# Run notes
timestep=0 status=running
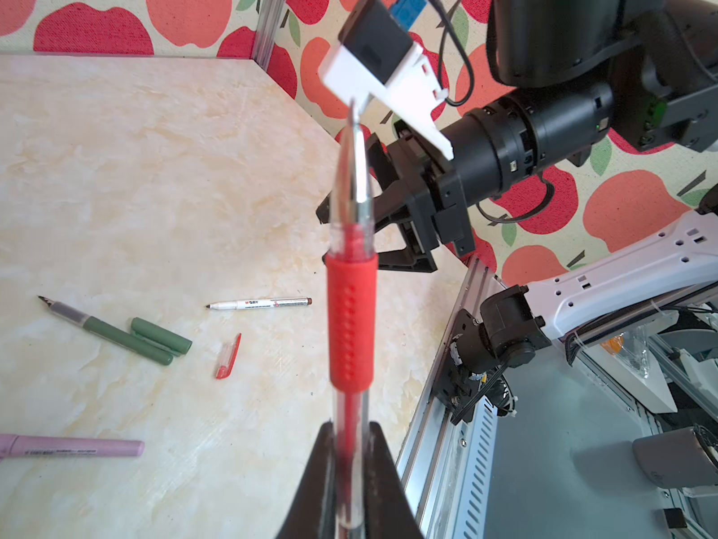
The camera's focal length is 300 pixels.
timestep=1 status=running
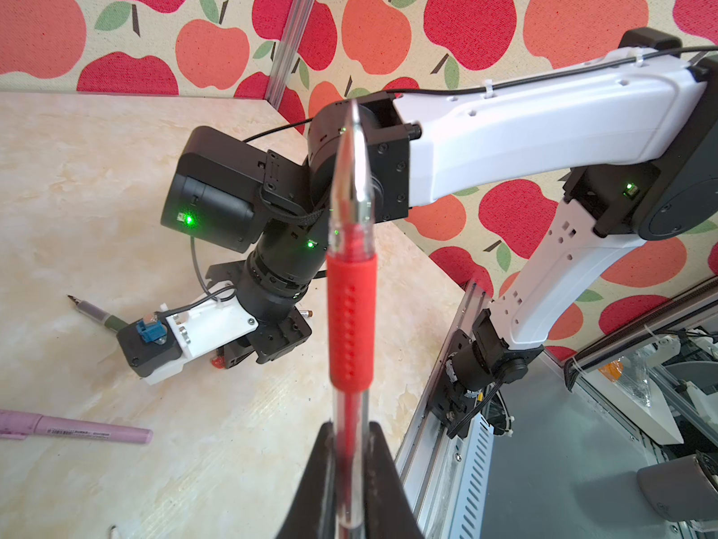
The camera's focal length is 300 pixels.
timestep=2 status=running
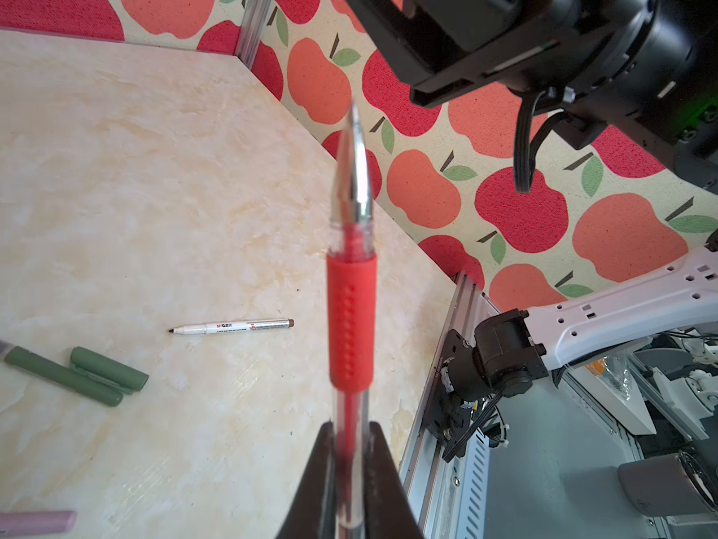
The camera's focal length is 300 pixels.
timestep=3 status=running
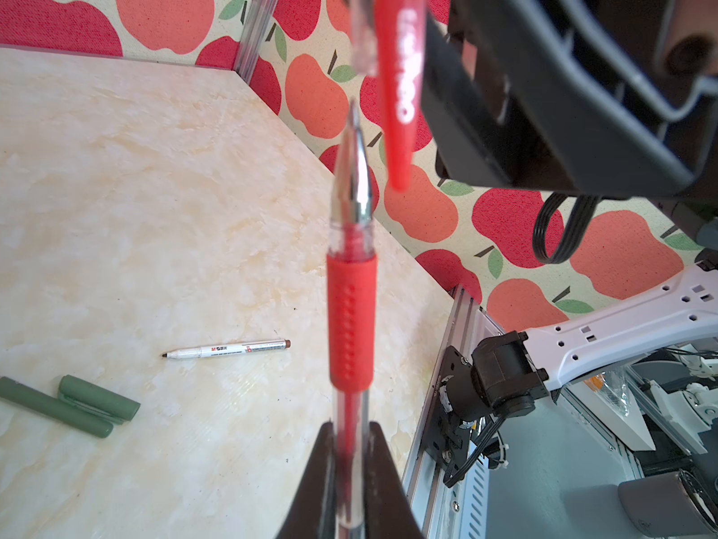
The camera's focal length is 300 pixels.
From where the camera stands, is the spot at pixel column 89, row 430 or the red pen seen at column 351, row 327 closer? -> That would be the red pen seen at column 351, row 327.
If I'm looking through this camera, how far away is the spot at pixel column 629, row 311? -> I'd estimate 0.358 meters.
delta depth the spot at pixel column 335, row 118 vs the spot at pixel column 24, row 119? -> My estimate is 0.369 meters.
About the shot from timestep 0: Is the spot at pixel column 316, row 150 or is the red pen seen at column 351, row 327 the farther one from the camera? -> The spot at pixel column 316, row 150.
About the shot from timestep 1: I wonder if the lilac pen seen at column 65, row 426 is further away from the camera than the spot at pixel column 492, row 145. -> yes
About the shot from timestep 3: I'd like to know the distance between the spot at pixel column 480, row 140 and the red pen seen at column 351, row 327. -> roughly 0.056 meters
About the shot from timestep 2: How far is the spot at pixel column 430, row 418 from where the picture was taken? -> Approximately 0.411 meters.
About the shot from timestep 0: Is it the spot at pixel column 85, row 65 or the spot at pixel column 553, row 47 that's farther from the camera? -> The spot at pixel column 85, row 65.
